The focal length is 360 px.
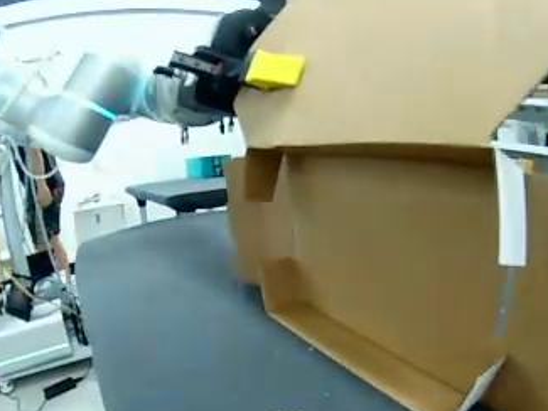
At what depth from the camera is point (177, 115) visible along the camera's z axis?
40.2 cm

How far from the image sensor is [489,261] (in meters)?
0.156

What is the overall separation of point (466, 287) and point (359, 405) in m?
0.093

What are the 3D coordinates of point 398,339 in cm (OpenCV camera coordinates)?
(8.7, 9.0, 22.0)

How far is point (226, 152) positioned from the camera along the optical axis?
137.69 inches

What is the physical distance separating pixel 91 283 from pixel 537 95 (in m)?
2.766

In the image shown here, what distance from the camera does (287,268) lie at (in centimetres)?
30.7

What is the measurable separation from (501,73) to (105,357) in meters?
0.311

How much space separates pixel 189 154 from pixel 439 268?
3.254 metres

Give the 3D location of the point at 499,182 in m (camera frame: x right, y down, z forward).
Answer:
(0.086, -0.013, 0.116)

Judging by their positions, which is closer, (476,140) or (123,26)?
(476,140)

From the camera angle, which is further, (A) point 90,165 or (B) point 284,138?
(A) point 90,165

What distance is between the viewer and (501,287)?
15.0 cm

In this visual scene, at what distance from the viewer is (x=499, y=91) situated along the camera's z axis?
0.116 meters

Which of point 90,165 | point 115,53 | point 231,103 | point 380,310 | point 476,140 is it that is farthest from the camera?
point 90,165

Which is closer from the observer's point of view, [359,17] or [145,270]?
[359,17]

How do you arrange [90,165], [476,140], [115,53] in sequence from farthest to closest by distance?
[90,165], [115,53], [476,140]

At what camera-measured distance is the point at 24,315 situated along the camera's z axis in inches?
49.90

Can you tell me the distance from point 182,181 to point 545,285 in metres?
2.222

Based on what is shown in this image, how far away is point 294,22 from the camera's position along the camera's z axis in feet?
0.823

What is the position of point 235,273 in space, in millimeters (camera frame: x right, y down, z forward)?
(-47, 81, 418)

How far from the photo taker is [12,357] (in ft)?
3.831

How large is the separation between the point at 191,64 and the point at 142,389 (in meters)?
0.256
